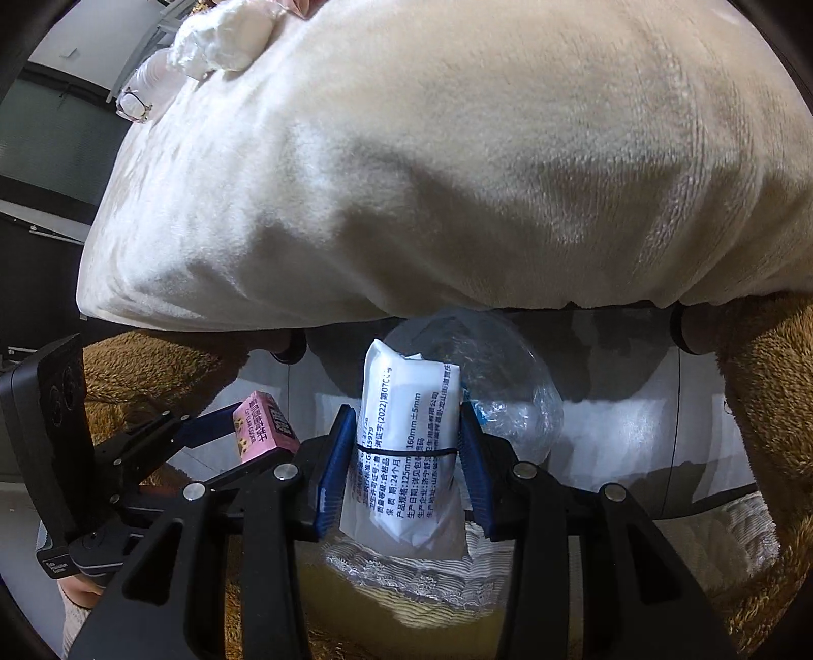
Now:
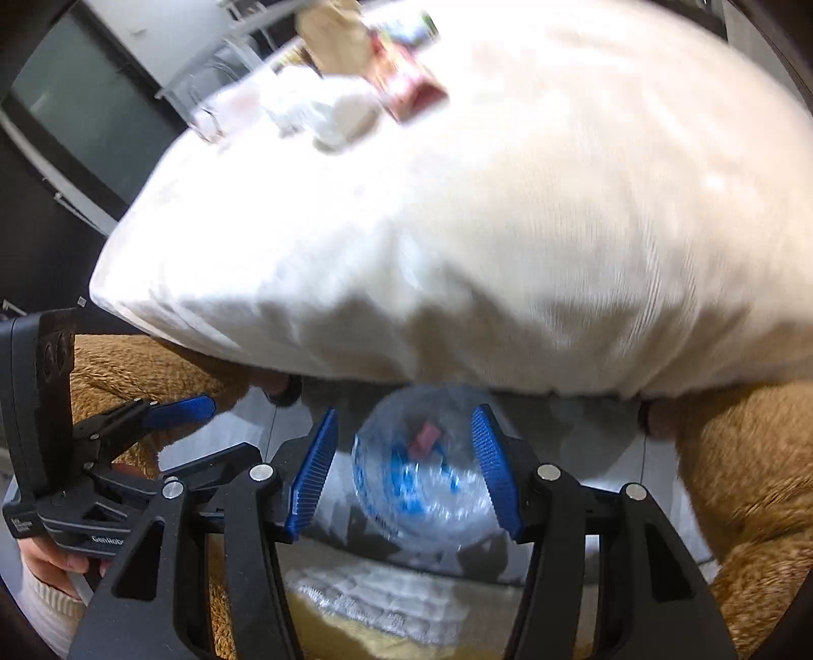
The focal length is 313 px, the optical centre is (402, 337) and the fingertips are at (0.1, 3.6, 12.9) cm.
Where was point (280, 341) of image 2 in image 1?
[234, 299]
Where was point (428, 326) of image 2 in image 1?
[365, 238]
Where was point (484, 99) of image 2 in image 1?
out of view
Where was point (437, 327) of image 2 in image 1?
[378, 236]
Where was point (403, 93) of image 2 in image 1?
out of view
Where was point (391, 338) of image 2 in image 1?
[333, 268]
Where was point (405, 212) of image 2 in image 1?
[296, 96]
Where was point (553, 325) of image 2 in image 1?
[549, 203]
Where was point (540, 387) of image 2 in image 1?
[553, 300]
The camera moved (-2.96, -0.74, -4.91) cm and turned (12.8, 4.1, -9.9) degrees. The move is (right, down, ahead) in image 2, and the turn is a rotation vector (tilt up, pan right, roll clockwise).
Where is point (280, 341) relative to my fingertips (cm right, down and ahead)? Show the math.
Same point in image 1: (234, 299)
Lens distortion: too large to triangulate
Depth ≈ 22.6 cm
Right of the camera ≈ -9.3 cm
Down from the camera ≈ 0.4 cm
Offset = (right, down, depth) - fingertips = (-9.3, 0.4, 22.6) - (0.1, 3.6, 12.9) = (-9.4, -3.2, 9.7) cm
Between the fingers? no
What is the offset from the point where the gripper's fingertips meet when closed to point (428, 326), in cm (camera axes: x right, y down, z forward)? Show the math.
Same point in image 1: (365, 238)
Lens distortion: small
Without the rotation = (365, 238) rotated by (-12.8, -4.1, 9.9) degrees = (355, 304)
Shift in x = 355 - 428 = -73 px
Pixels from centre = 355 - 402 = -47 px
Depth = (focal length × move right - pixels from centre × move ahead) / shift = (313 × (-2.96) - (-47) × (-4.91)) / (-73) = (-926.48 - 230.77) / (-73) = -1157.25 / (-73) = 15.9 cm
Right of the camera = (x - centre x) × depth / focal length = (428 - 402) × 15.9 / 313 = 1.3 cm
Down from the camera = (y - centre y) × depth / focal length = (326 - 337) × 15.9 / 313 = -0.6 cm
Offset = (right, down, depth) - fingertips = (1.3, -0.6, 15.9) - (0.1, 3.6, 12.9) = (1.2, -4.2, 3.0) cm
Between the fingers? no
